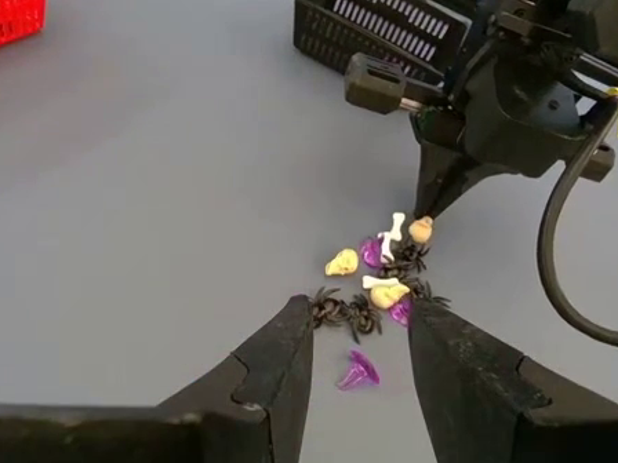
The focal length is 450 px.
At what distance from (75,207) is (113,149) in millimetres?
52

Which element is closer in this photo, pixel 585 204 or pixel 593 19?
pixel 593 19

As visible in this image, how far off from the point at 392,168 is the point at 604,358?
0.212m

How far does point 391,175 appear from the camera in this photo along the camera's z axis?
364mm

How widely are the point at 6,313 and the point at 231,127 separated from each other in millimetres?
194

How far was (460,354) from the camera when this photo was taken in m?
0.074

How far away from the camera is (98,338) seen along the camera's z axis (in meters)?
0.231

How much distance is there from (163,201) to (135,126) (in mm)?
68

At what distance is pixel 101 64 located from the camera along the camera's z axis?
338 millimetres

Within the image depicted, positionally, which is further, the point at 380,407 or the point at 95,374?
the point at 380,407

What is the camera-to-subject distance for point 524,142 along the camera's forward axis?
0.226 meters

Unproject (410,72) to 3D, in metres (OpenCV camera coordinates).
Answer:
(0.086, -0.135, 0.382)

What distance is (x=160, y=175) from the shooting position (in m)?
0.299

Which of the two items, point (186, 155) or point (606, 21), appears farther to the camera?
point (186, 155)

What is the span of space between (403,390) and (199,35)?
33.2 cm

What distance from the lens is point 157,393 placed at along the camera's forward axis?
224mm

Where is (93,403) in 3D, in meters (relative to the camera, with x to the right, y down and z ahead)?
(-0.105, 0.084, 0.214)

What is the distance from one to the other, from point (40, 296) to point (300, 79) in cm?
27.1

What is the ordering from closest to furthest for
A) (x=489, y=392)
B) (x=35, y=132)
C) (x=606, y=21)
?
(x=489, y=392) < (x=606, y=21) < (x=35, y=132)

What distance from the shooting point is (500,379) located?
0.065m

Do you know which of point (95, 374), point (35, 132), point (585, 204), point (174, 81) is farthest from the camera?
point (585, 204)

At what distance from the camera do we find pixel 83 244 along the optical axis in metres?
0.257

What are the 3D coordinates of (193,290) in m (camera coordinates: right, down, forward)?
(-0.068, 0.034, 0.261)
